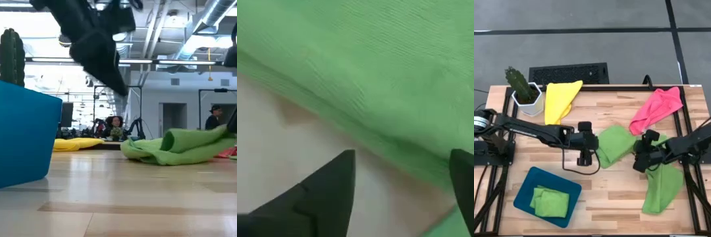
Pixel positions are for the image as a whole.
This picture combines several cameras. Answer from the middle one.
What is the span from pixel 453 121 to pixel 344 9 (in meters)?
0.089

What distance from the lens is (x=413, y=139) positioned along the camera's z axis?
13.8 centimetres

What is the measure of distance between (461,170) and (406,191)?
7.6cm

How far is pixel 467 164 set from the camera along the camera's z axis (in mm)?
85

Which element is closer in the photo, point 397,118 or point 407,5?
point 397,118

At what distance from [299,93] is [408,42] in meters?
0.070

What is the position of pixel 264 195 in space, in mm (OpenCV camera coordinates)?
(-52, 44, 156)

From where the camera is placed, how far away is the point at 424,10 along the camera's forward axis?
6.12 inches

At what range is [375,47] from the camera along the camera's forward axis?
0.145 metres

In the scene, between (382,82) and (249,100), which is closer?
(382,82)

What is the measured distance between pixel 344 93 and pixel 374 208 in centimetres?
7.3

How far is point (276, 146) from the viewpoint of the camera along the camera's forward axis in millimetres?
165

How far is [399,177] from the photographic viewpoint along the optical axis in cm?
16.4

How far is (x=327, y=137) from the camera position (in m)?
0.169

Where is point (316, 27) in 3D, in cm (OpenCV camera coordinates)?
(-2.1, -5.0, 14.4)

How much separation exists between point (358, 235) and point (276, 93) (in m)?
0.102

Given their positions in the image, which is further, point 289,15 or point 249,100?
point 249,100

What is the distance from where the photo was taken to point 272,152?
16.4 centimetres

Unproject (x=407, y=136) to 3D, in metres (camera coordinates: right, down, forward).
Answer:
(0.028, 0.010, 0.137)

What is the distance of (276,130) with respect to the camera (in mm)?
168

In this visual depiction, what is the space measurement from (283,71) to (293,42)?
1.7 cm
